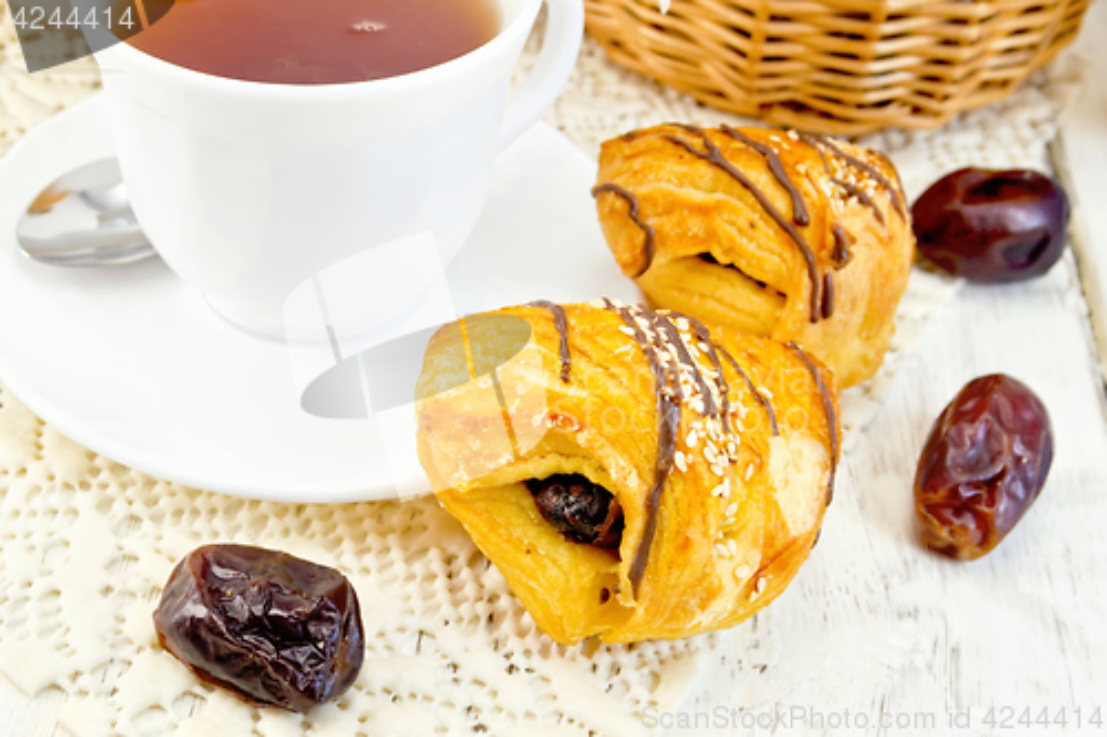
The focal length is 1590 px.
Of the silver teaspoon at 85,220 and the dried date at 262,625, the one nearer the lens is the dried date.
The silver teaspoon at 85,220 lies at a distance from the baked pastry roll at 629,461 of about 150 mm.
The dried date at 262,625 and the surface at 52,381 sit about 74 mm from each other.
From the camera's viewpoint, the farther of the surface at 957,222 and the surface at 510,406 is the surface at 957,222.
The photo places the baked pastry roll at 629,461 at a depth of 307 mm.
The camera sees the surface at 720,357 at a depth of 326 mm.
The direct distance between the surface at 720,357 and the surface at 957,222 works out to 116 mm.
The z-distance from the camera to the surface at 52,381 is 335 mm.
